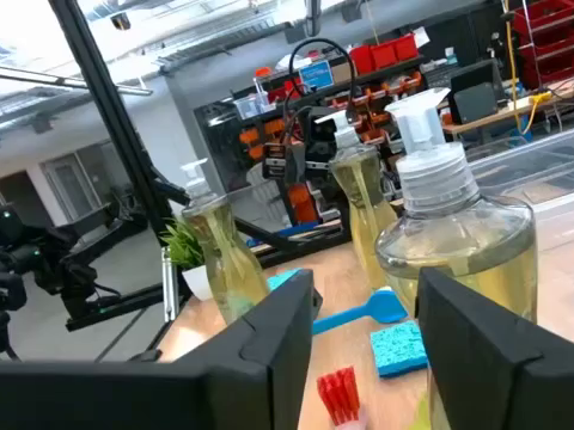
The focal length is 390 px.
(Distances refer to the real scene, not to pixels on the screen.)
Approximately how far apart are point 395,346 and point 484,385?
0.336 meters

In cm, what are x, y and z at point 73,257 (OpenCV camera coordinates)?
(-42.3, 8.5, 80.8)

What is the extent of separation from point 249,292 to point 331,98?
1.965 metres

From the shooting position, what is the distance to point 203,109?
5.597 metres

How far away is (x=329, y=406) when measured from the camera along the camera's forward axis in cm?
29.4

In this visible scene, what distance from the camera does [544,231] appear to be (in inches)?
9.63

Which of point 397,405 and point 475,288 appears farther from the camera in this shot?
point 397,405

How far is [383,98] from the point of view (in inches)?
88.09

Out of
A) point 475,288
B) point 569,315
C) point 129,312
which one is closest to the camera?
point 475,288

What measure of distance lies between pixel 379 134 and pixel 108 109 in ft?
5.968

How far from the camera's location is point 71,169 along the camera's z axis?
5520 millimetres

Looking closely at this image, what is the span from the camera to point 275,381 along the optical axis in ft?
0.202

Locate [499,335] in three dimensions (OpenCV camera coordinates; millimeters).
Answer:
(37, 21, 63)

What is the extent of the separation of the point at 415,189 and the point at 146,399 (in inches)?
4.95

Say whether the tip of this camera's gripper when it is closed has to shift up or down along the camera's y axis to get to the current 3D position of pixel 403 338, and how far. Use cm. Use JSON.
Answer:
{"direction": "down", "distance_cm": 10.8}

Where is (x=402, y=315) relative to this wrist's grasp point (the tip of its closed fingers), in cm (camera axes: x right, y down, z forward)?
(11.4, 9.9, 33.1)

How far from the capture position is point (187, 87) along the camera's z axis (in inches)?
221.21

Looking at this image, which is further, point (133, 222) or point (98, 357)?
point (98, 357)

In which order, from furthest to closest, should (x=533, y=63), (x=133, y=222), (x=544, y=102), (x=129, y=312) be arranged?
(x=533, y=63), (x=544, y=102), (x=133, y=222), (x=129, y=312)

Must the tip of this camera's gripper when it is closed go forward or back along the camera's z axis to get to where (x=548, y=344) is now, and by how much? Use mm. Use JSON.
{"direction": "back", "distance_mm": 49}

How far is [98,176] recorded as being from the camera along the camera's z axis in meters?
5.544

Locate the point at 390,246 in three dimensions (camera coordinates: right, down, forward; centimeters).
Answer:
(4.1, 1.3, 15.0)

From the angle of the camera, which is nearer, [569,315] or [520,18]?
[569,315]

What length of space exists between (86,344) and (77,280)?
246.0 centimetres

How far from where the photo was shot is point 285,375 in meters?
0.068

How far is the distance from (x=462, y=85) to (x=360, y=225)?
2.043 m

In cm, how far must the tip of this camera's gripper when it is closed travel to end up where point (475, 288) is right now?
4.9
